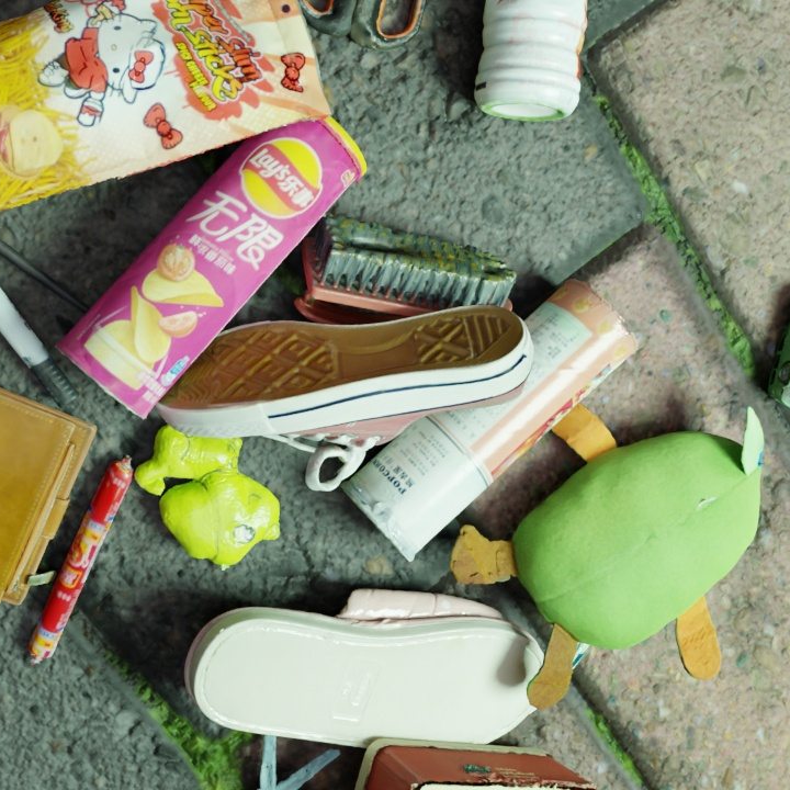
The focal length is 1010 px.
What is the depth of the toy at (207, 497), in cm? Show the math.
Edge pixels: (163, 426), (244, 556)
Real size parallel to the image plane ≈ 10.3 cm
Apparent size = √((244 - 163)² + (556 - 426)²) = 153 px
Depth = focal length · real size / apparent size = 1010 · 10.3 / 153 = 68.0 cm
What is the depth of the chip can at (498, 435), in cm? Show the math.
Edge pixels: (374, 525), (609, 305)
Real size parallel to the image plane ≈ 22.0 cm
Apparent size = √((609 - 374)² + (525 - 305)²) = 322 px
Depth = focal length · real size / apparent size = 1010 · 22.0 / 322 = 69.0 cm
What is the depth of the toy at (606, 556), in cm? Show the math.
Edge pixels: (456, 539), (755, 537)
Real size parallel to the image plane ≈ 21.3 cm
Apparent size = √((755 - 456)² + (539 - 537)²) = 299 px
Depth = focal length · real size / apparent size = 1010 · 21.3 / 299 = 71.9 cm
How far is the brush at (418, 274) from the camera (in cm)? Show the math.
Edge pixels: (302, 263), (515, 283)
Real size parallel to the image plane ≈ 14.2 cm
Apparent size = √((515 - 302)² + (283 - 263)²) = 214 px
Depth = focal length · real size / apparent size = 1010 · 14.2 / 214 = 67.0 cm
